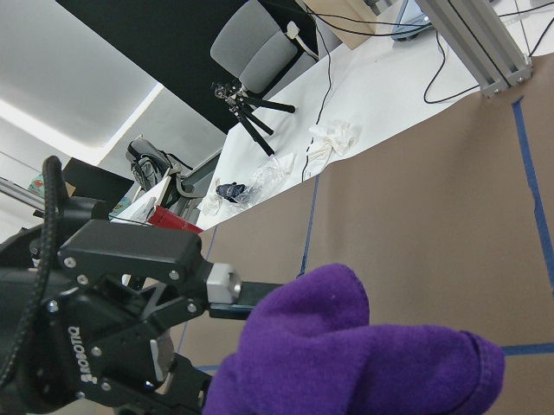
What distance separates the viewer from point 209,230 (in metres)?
1.172

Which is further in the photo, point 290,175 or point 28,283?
point 290,175

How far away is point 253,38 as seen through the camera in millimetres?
2436

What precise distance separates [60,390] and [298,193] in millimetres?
688

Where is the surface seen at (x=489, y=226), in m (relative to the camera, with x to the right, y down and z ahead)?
(0.269, 0.026, 0.505)

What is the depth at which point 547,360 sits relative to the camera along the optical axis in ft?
1.275

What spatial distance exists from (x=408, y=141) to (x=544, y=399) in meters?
0.442

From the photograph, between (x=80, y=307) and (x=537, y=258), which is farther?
(x=537, y=258)

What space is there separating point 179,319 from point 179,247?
0.044 metres

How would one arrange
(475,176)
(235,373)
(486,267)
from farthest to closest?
(475,176), (486,267), (235,373)

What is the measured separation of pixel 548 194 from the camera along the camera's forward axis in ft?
1.537

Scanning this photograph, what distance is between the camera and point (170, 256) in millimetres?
211

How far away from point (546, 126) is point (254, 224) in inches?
25.04

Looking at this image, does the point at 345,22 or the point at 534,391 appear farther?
the point at 345,22

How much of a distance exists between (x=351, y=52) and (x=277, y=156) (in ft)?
1.337

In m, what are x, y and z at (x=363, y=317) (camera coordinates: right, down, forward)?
(0.042, 0.055, 0.196)

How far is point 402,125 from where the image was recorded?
2.979 ft

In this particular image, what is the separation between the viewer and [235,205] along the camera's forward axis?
1.349 meters

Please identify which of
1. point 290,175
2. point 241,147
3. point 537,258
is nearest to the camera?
point 537,258

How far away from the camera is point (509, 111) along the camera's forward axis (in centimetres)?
56.7

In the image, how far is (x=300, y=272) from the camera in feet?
2.462

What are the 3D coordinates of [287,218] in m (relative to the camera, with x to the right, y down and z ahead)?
(0.023, 0.027, 0.877)

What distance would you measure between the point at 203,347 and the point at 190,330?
9.3 cm
